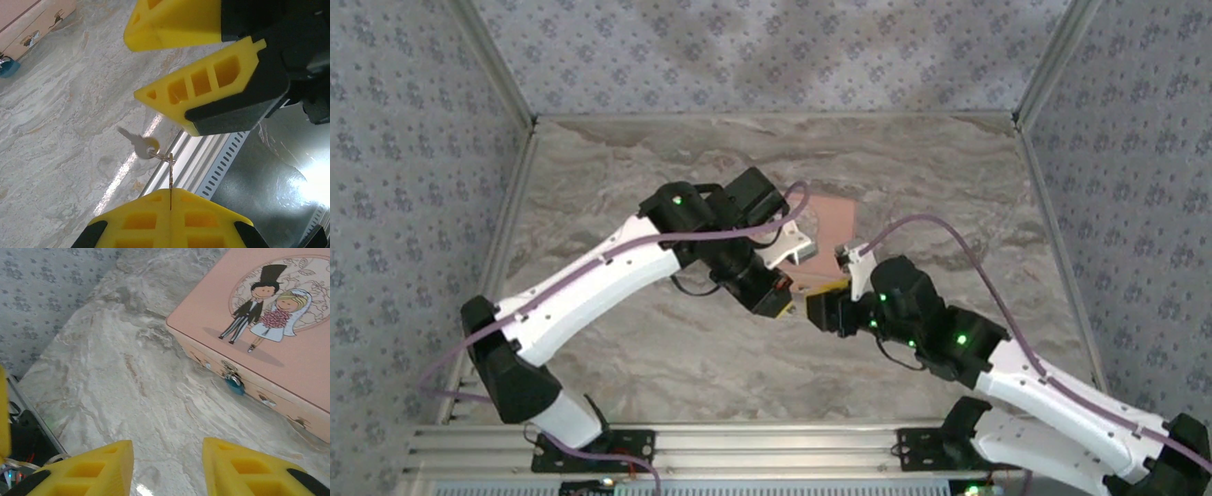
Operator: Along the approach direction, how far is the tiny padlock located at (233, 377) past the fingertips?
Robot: ~0.145 metres
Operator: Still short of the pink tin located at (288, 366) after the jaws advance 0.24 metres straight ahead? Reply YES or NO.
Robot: NO
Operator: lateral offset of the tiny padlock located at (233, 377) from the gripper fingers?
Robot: 0.080 metres right
